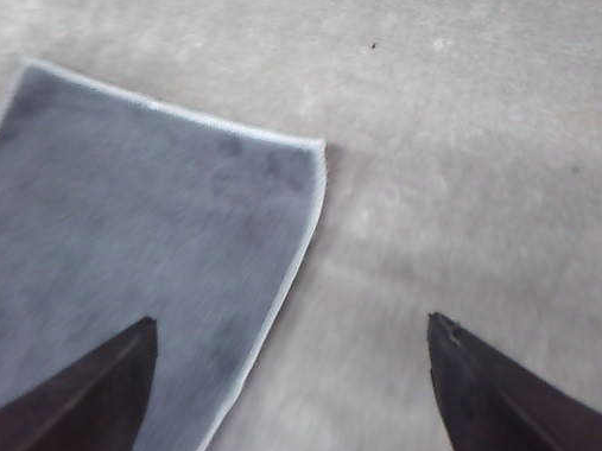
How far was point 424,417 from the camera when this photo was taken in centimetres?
24.2

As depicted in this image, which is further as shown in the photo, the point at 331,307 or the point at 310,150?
the point at 310,150

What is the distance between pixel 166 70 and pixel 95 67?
5.5 centimetres

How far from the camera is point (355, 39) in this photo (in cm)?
33.1

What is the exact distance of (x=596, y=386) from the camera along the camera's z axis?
0.767 feet

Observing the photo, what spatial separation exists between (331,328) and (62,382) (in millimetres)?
183

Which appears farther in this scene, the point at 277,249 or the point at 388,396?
the point at 277,249

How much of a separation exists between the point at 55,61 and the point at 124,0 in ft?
0.218

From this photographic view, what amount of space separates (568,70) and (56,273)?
0.306 m

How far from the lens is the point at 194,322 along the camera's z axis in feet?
0.917

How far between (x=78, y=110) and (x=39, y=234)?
0.290 ft

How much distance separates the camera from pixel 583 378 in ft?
0.774

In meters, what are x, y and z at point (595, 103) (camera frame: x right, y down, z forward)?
(0.154, -0.064, 0.284)

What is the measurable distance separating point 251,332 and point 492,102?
18.0 centimetres

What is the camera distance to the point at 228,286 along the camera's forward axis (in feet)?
0.931

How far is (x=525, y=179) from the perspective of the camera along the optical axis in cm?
27.5

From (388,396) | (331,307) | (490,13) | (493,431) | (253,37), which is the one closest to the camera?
(493,431)

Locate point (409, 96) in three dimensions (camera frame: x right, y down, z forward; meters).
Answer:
(0.062, -0.074, 0.307)

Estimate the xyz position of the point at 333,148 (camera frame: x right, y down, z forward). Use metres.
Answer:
(0.018, -0.044, 0.304)

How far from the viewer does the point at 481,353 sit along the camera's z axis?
105 mm

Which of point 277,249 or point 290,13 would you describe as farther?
point 290,13

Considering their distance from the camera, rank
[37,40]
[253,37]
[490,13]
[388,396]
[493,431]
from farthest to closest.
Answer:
[37,40]
[253,37]
[490,13]
[388,396]
[493,431]

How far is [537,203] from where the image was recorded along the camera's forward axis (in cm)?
26.9
